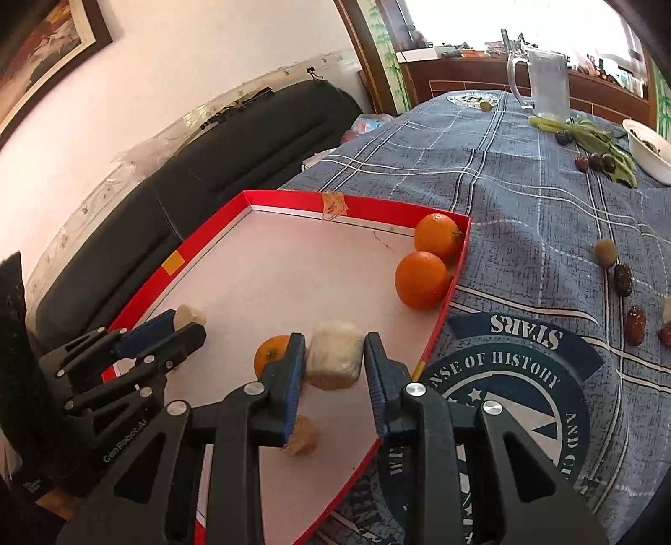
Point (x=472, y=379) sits 11.7 centimeters from the camera.
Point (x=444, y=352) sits 13.4 centimeters from the camera.
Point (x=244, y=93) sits 95.6 centimeters from the camera.
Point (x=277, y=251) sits 23.4 centimeters from the camera.
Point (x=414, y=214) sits 18.8 centimeters from the camera.
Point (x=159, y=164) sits 75.6 centimeters from the camera.
